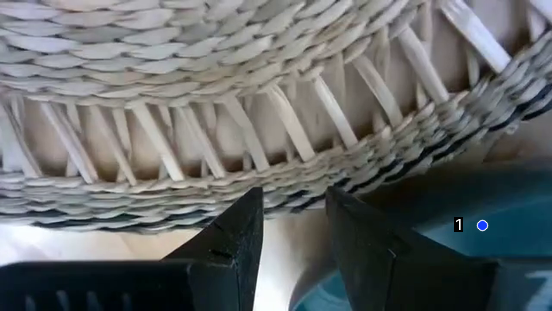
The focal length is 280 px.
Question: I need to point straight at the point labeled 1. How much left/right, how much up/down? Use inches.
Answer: Centering the claw on the point labeled 1 means moving it 4.1 in right and 1.4 in down.

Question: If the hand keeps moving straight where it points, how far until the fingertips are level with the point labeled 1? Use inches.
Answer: Along where the gripper points, the separation between its tips and the point labeled 1 is 1.4 in.

